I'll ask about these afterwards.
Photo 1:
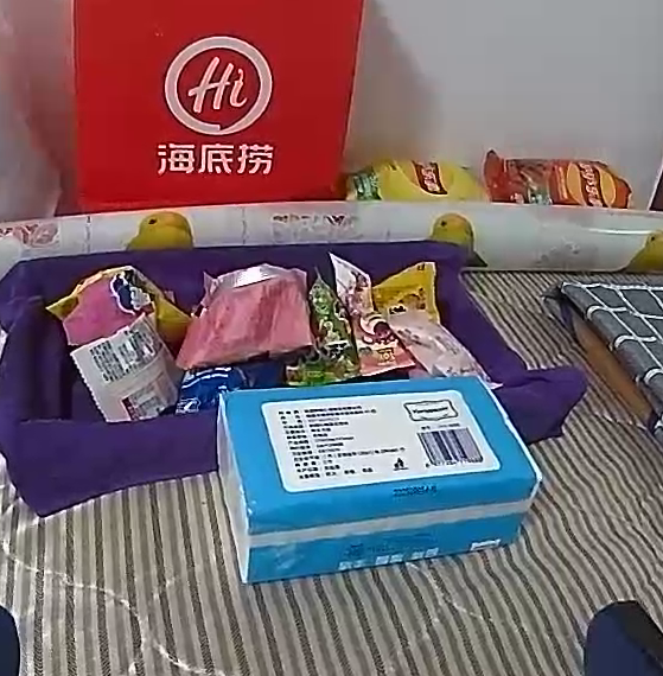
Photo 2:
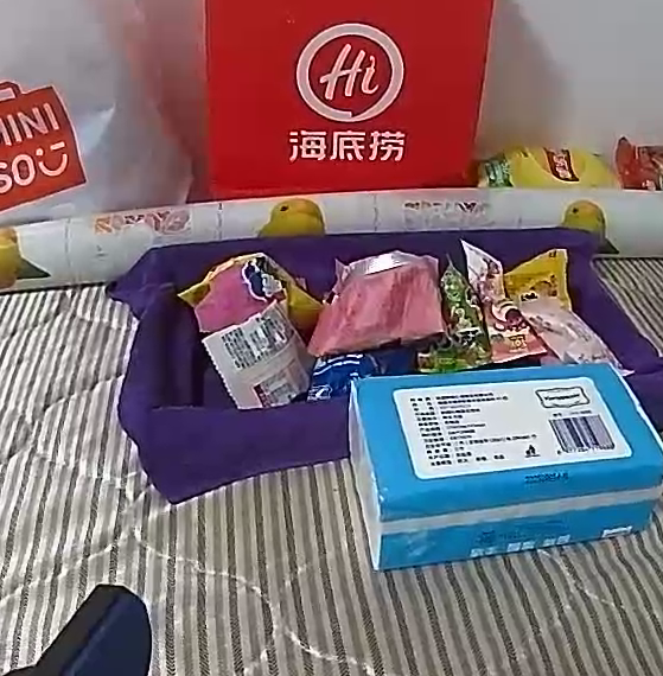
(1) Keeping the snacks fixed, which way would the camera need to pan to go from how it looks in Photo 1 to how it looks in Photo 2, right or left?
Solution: left
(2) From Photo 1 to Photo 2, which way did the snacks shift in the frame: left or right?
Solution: right
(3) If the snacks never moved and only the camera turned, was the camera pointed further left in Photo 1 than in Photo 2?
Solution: no
